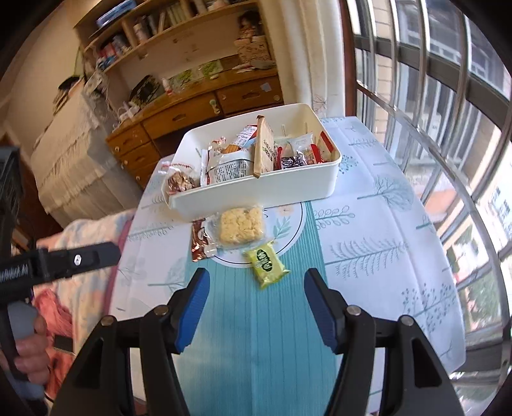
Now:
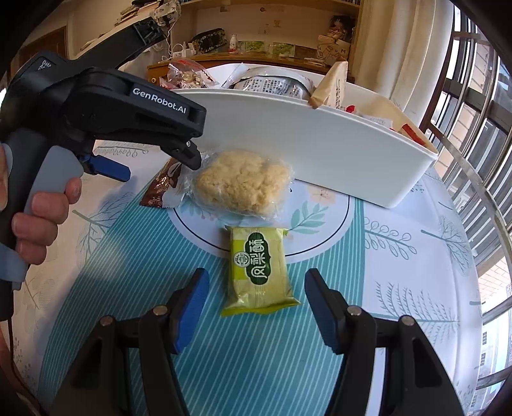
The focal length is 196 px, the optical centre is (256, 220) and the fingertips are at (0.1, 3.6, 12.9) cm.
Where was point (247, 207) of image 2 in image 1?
[252, 239]
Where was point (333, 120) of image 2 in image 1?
[270, 178]
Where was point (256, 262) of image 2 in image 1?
[264, 262]
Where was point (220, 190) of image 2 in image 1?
[235, 238]
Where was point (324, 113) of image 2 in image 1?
[264, 177]
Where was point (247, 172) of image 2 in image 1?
[241, 222]
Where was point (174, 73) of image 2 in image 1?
[167, 179]
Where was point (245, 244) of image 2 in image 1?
[256, 256]
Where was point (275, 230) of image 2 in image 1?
[266, 244]
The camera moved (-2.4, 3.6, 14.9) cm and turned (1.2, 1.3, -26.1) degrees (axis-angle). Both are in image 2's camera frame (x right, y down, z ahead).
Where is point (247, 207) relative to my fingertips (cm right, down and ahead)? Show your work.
In image 1: (252, 239)
Lens distortion: small
Corrected for the turn = (252, 239) rotated by (-1.2, -1.3, 26.1) degrees = (239, 238)
Disparity in y = 238 - 207 = 31 px
Pixels from centre = 238 - 220 = 18 px
Depth = (focal length · move down - pixels from centre · move ahead) / disparity = (196 · 3.6 - 18 · 14.9) / 31 = (705.6 - 268.2) / 31 = 437.4 / 31 = 14.1 cm
Right of the camera = (x - centre x) · depth / focal length = (247 - 256) · 14.1 / 196 = -0.6 cm
Down from the camera = (y - centre y) · depth / focal length = (207 - 220) · 14.1 / 196 = -0.9 cm
Offset = (right, down, depth) - fingertips = (-0.6, -0.9, 14.1) - (0.1, 3.6, 12.9) = (-0.7, -4.5, 1.2) cm
Between the fingers? no
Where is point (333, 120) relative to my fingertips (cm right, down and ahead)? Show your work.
In image 1: (270, 178)
Lens distortion: too large to triangulate
Depth by eye ≈ 13.1 cm
Right of the camera ≈ 6.0 cm
Down from the camera ≈ -7.8 cm
Offset = (right, down, depth) - fingertips = (6.0, -7.8, 13.1) - (0.1, 3.6, 12.9) = (5.9, -11.4, 0.2) cm
Between the fingers? no
